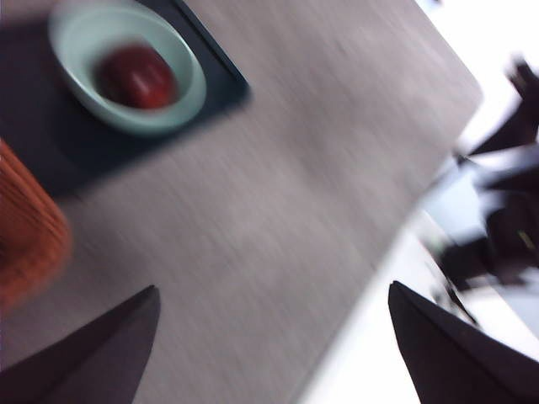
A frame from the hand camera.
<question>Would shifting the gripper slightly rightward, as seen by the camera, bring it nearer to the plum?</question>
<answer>no</answer>
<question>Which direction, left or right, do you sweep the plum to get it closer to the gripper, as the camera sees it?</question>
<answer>right</answer>
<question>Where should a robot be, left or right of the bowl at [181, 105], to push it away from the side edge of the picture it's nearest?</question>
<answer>left</answer>
